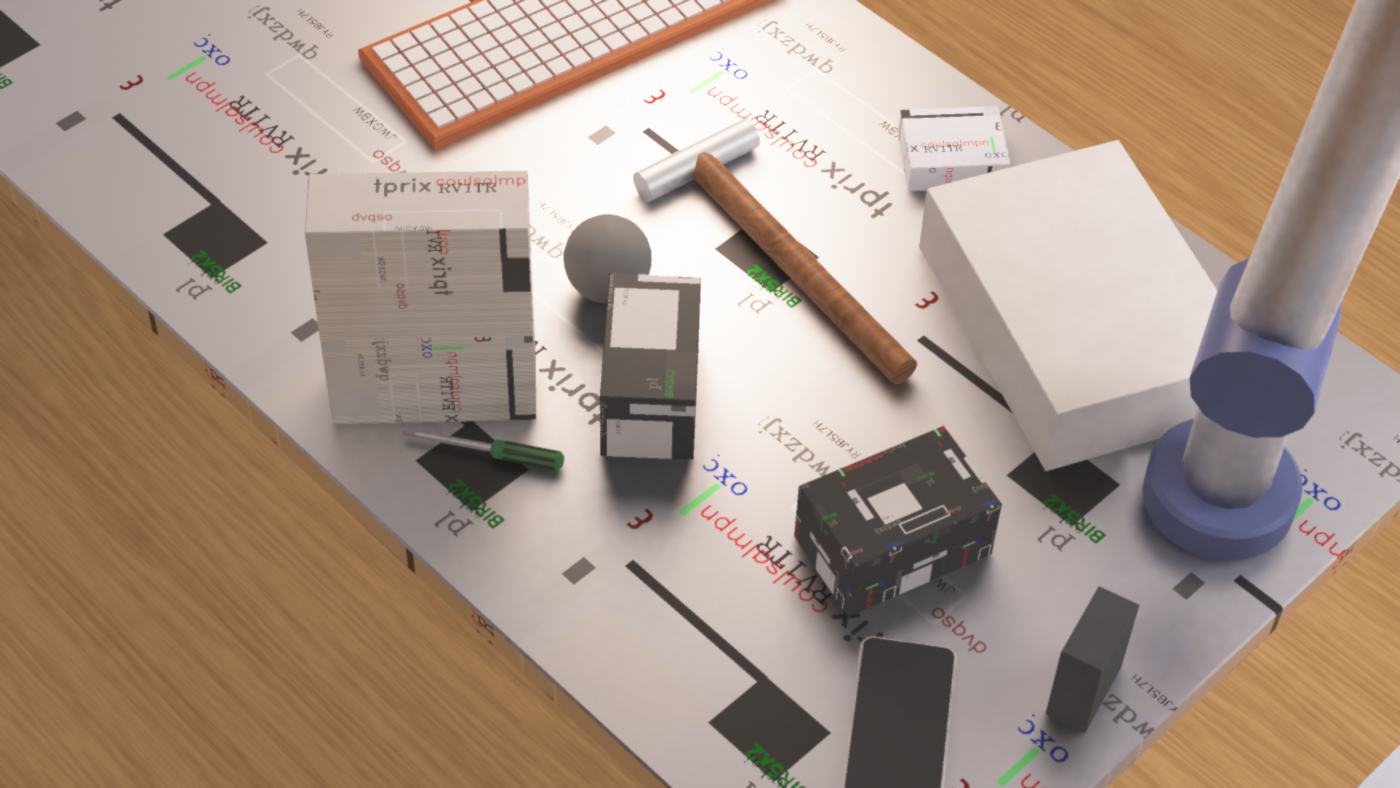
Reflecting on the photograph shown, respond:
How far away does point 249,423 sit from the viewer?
2.825 metres

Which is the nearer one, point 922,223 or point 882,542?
point 882,542

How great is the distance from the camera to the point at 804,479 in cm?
185.1

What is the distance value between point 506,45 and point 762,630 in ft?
2.022

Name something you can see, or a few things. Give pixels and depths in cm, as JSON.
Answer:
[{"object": "box", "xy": [1073, 298], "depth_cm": 187.8}]

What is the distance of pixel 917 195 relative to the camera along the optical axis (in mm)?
2037

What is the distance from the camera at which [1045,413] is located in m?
1.830

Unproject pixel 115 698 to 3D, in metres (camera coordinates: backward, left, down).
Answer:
(-2.592, 0.610, 0.318)

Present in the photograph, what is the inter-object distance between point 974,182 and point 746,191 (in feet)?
0.608

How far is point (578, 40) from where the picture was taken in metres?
2.118

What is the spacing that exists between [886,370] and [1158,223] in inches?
9.62

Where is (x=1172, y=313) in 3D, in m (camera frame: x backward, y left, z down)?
(-1.871, -0.356, -0.061)

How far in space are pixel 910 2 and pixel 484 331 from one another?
163.4 cm

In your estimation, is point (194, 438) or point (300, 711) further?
point (194, 438)

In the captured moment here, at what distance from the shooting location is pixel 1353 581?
8.942 feet

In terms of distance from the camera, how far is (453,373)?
6.009 ft

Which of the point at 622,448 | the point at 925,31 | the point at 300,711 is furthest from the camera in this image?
the point at 925,31

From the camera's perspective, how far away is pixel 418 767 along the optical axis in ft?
8.365
